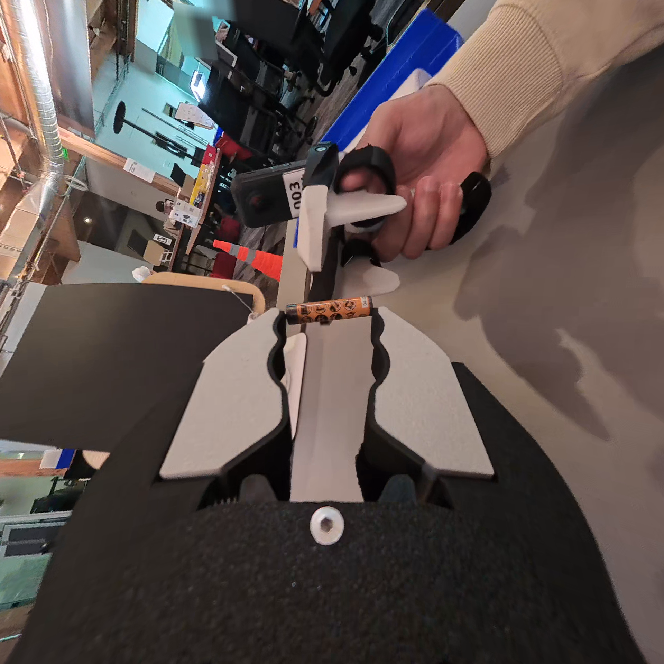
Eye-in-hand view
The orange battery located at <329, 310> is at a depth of 13.7 centimeters.
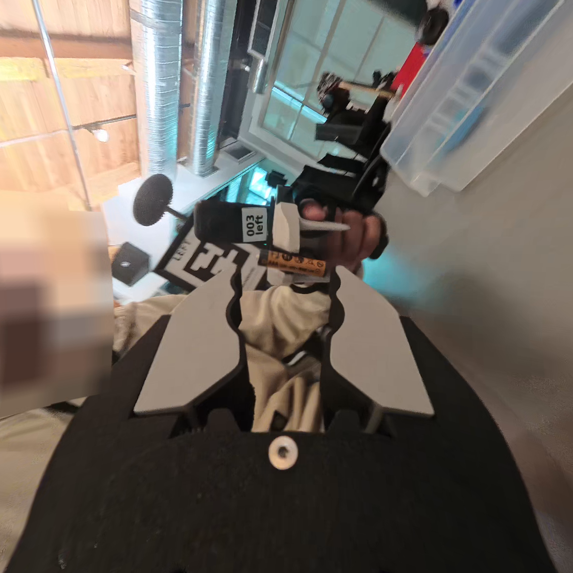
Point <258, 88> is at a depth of 392.6 centimeters.
